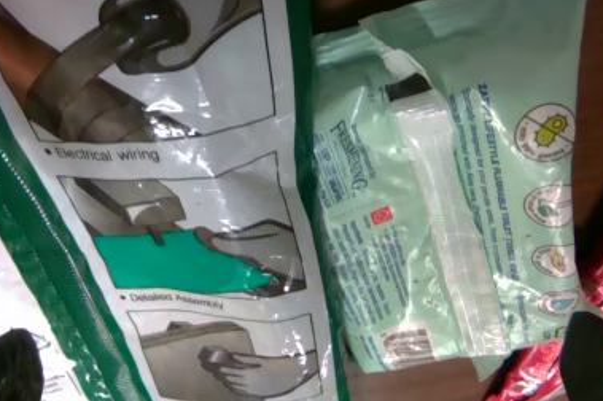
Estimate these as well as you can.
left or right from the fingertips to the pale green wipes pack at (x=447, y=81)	right
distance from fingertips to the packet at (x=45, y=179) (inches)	2.6
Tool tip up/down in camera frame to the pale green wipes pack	up
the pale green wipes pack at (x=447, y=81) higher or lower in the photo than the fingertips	higher
